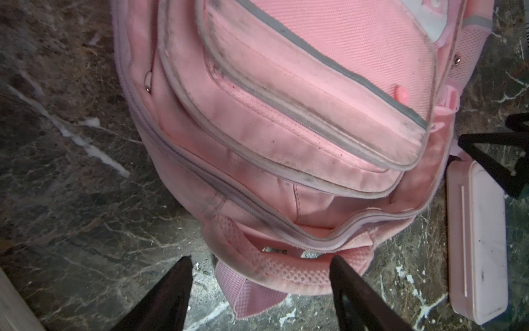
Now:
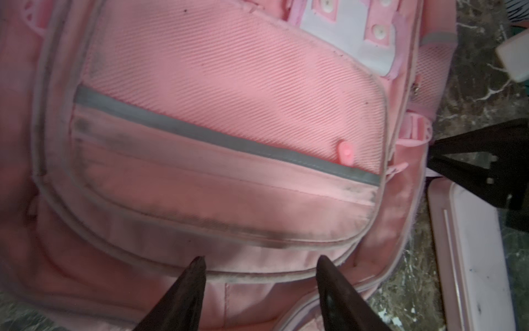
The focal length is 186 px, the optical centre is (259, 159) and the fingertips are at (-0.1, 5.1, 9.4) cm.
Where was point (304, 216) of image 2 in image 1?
[373, 135]
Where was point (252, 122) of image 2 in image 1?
[337, 46]
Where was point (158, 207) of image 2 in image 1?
[273, 86]
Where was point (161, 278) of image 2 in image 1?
[252, 166]
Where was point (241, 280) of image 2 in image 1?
[316, 181]
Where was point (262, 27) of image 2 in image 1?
out of view
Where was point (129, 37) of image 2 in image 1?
out of view
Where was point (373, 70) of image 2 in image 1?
[427, 32]
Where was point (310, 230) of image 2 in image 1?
[379, 146]
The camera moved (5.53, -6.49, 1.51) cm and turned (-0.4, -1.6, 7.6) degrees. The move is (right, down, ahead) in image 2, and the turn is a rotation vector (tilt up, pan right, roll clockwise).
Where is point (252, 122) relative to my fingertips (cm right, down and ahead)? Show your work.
Same point in image 1: (337, 46)
Lens distortion: small
With the camera's turn undone = (337, 46) rotated by (0.4, 1.6, -7.6) degrees = (327, 33)
Disparity in y = 33 - 122 = -89 px
Pixels from centre = 33 - 159 = -126 px
Depth = (focal length × move down - pixels from centre × move ahead) / disparity = (186 × (-6.49) - (-126) × 1.51) / (-89) = (-1207.14 - (-190.26)) / (-89) = -1016.88 / (-89) = 11.4 cm
Right of the camera ≈ -0.4 cm
Down from the camera ≈ -2.1 cm
Offset = (right, down, depth) - fingertips = (-0.4, -2.1, 11.4) - (-0.1, 5.1, 9.4) = (-0.3, -7.2, 2.0) cm
Between the fingers? no
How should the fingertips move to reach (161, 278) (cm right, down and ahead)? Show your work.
Same point in image 1: (252, 166)
Lens distortion: small
With the camera's turn undone = (252, 166) rotated by (0.4, 1.6, -7.6) degrees = (258, 165)
Disparity in y = 165 - 278 = -113 px
Pixels from centre = 165 - 159 = 6 px
Depth = (focal length × move down - pixels from centre × move ahead) / disparity = (186 × (-6.49) - 6 × 1.51) / (-113) = (-1207.14 - 9.06) / (-113) = -1216.2 / (-113) = 10.8 cm
Right of the camera ≈ -5.7 cm
Down from the camera ≈ 6.5 cm
Offset = (right, down, depth) - fingertips = (-5.7, 6.5, 10.8) - (-0.1, 5.1, 9.4) = (-5.6, 1.4, 1.4) cm
Between the fingers? no
